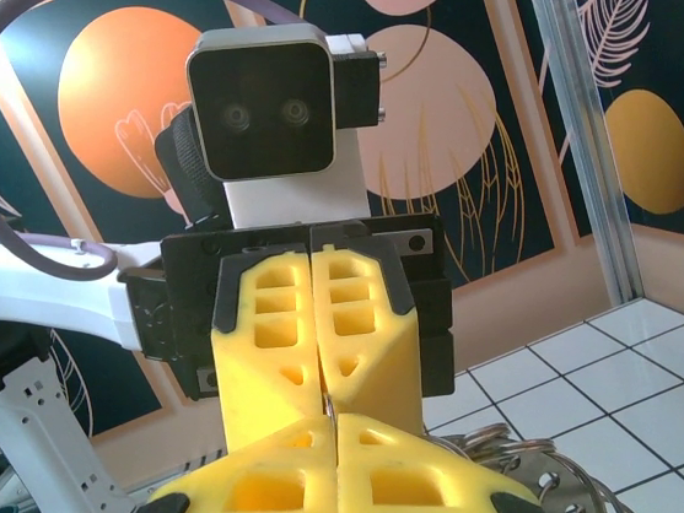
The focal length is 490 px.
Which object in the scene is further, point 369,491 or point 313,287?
point 313,287

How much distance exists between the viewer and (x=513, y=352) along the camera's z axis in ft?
2.512

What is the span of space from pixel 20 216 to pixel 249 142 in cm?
70.2

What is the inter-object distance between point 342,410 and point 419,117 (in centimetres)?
69.6

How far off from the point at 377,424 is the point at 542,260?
2.604ft

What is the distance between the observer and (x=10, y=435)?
1.321ft

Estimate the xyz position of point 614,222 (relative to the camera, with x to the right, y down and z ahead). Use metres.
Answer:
(0.434, -0.054, 0.781)

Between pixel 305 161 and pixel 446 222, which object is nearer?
pixel 305 161

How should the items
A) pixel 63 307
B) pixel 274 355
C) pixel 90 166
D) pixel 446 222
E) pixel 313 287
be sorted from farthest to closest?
1. pixel 446 222
2. pixel 90 166
3. pixel 63 307
4. pixel 313 287
5. pixel 274 355

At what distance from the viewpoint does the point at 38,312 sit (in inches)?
13.10

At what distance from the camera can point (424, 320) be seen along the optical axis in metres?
0.177

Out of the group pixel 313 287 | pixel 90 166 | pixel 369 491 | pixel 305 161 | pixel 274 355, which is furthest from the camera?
pixel 90 166

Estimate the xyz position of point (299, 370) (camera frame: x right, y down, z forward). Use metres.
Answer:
(-0.009, 0.025, 0.106)

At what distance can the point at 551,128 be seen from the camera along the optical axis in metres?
0.763

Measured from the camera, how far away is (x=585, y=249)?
811 millimetres

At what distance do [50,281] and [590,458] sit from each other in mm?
544

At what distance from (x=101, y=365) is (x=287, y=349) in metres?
0.766

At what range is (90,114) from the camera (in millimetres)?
678

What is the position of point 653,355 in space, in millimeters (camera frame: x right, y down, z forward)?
(407, 129, 639)

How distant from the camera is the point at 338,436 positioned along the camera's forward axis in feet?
0.261

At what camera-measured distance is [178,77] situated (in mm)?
683

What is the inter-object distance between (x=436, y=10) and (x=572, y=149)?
11.79 inches

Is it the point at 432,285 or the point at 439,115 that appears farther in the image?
the point at 439,115
